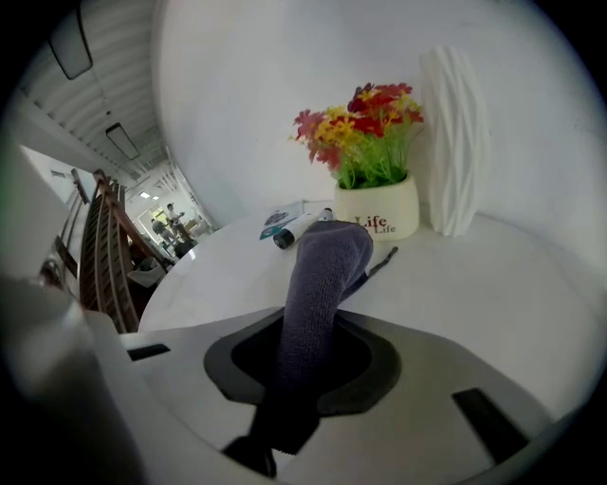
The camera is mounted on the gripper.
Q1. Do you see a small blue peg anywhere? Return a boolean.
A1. false

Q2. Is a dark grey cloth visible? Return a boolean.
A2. true

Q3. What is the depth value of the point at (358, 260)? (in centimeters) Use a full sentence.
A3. The estimated depth of the point at (358, 260) from the camera is 11.2 centimeters.

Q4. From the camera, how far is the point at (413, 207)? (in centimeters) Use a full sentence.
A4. In this image, the depth of the point at (413, 207) is roughly 14.8 centimeters.

